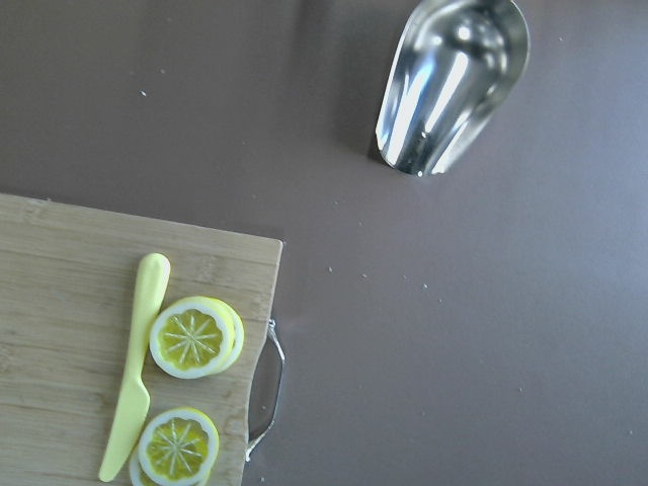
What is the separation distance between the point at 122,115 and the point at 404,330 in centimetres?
28.6

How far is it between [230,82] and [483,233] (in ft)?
0.803

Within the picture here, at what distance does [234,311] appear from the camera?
0.357 meters

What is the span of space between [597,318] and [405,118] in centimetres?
24.1

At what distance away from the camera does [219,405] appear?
14.06 inches

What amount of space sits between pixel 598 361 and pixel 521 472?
0.116 meters

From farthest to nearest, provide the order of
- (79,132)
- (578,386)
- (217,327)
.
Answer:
(578,386), (79,132), (217,327)

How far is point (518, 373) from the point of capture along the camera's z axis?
0.397m

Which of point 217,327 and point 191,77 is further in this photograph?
point 191,77

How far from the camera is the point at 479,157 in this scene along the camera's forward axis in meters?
0.398

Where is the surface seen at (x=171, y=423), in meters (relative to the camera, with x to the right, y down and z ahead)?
(-0.114, 0.135, 0.346)

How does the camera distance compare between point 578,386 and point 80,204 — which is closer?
point 80,204

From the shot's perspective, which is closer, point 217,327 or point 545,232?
point 217,327

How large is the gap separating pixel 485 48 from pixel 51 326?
1.301 feet

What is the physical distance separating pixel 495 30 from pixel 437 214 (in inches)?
5.91

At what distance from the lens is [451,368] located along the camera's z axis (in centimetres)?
39.2

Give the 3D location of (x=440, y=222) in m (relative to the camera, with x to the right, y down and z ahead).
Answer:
(0.097, -0.016, 0.394)

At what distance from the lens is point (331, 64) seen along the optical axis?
38.8 cm

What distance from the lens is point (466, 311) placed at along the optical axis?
0.394 m

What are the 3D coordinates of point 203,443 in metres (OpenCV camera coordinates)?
(-0.091, 0.151, 0.348)

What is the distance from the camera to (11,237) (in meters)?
0.345

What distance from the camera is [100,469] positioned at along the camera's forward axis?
347 millimetres

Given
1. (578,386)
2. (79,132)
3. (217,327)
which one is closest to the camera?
(217,327)
